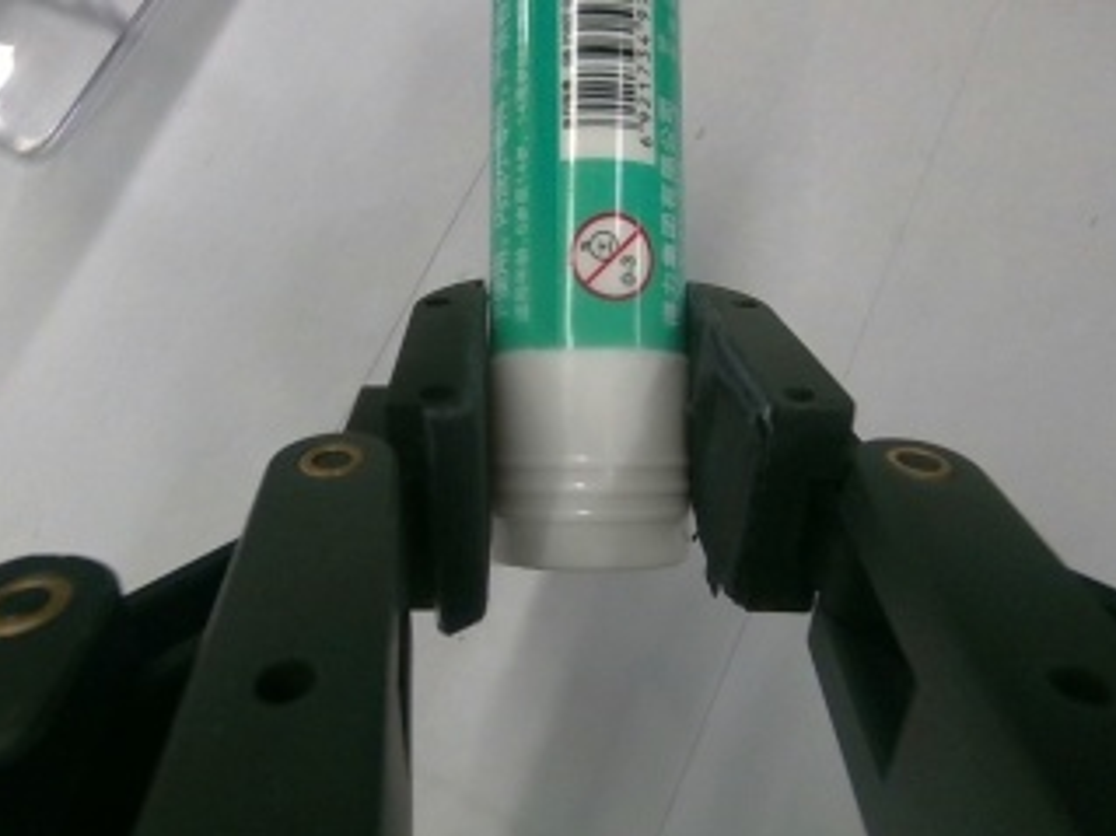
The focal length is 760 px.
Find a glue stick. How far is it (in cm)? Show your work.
Position in the image: (585, 159)
Opposite edges: (493, 286), (682, 283)
Apparent span = sqrt((682 - 493)**2 + (286 - 283)**2) = 189 px
Actual span ~ 2.1 cm
Depth = focal length * actual span / apparent span = 760 * 2.1 / 189 = 8.4 cm
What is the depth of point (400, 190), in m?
0.18
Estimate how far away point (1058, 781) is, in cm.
4.5
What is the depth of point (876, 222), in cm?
16.3
